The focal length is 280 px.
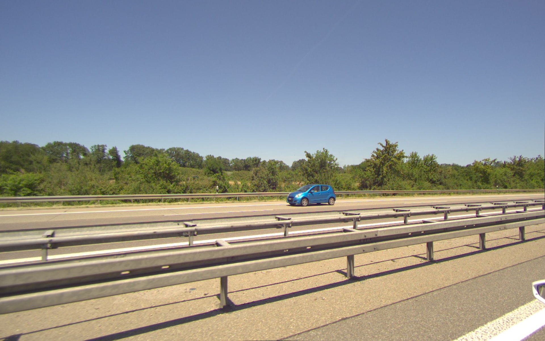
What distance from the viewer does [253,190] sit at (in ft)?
79.6

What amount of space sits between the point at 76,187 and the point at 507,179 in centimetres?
7080

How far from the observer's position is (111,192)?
21.7m

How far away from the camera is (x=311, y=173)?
3134 centimetres

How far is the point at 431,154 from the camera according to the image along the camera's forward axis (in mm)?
43923

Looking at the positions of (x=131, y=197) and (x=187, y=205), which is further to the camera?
(x=131, y=197)

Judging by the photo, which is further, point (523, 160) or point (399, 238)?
point (523, 160)

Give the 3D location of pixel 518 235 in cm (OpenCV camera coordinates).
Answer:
(630, 155, 721)

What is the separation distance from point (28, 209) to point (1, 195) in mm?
2526

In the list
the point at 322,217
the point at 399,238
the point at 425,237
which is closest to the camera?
the point at 399,238

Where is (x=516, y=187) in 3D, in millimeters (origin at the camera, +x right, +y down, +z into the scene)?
(43907, 2630, 50793)

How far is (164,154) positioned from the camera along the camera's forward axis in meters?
24.6

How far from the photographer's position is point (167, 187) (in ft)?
78.6

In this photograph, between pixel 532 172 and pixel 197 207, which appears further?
pixel 532 172

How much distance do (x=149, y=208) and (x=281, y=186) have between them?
1577cm

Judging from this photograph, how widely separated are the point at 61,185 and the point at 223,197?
12.1m

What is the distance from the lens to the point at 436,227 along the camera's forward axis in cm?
484

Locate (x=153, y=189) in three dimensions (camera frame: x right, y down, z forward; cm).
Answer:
(-990, 138, 2293)

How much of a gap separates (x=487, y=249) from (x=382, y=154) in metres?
31.9

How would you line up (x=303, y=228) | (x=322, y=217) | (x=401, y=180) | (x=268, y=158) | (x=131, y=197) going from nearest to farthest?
(x=322, y=217), (x=303, y=228), (x=131, y=197), (x=268, y=158), (x=401, y=180)

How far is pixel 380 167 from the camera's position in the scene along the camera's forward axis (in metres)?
36.5

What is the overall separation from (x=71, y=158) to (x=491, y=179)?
68418 mm

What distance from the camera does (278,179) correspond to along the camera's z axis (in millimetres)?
30382
